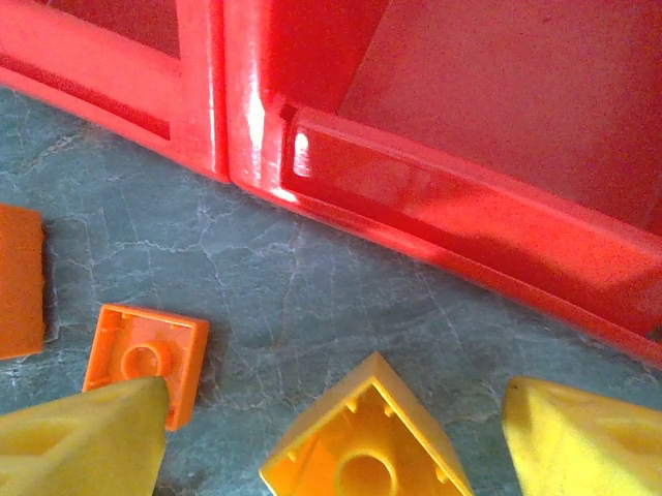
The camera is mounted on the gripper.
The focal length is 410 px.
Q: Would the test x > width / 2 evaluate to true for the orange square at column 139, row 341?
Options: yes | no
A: no
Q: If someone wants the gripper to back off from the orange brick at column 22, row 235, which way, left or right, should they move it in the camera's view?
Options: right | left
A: right
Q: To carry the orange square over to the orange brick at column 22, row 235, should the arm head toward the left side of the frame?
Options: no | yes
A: yes
